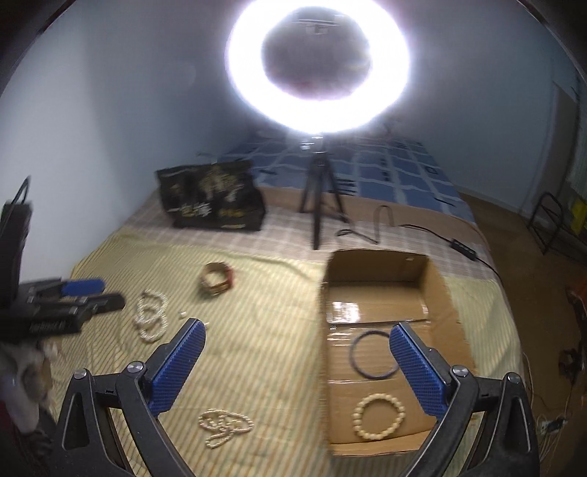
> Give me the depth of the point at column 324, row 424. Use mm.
~203 millimetres
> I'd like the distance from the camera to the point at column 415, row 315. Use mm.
~297 millimetres
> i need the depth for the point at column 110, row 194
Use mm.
~453 millimetres
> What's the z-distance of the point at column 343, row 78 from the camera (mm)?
~255 millimetres
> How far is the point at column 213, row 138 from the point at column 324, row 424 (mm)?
~1025 millimetres
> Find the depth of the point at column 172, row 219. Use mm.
~469 millimetres
